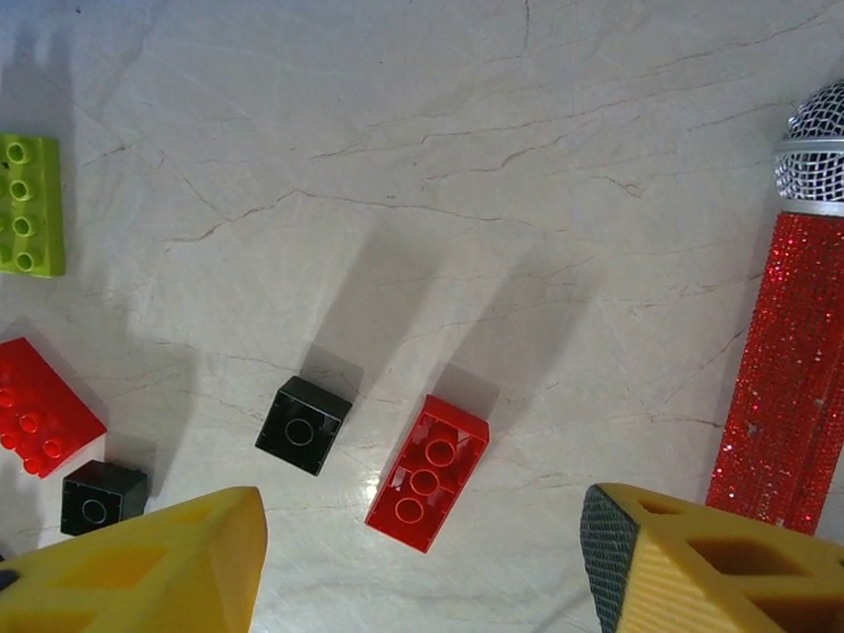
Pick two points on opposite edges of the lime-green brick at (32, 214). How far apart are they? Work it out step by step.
Physical size ≈ 6.2 cm
Endpoints: (32, 136), (32, 274)
Apparent size = 274 − 136 = 138 px
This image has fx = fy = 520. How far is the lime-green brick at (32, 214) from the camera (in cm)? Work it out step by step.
Distance from the camera = focal length × physical size ÷ apparent size = 520 × 6.2 ÷ 138 = 23.4 cm
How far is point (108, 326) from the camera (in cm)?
25.4
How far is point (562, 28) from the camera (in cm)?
20.3
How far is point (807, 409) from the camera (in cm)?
18.3
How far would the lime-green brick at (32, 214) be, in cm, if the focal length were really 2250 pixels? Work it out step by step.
Distance from the camera = focal length × physical size ÷ apparent size = 2250 × 6.2 ÷ 138 = 101.1 cm
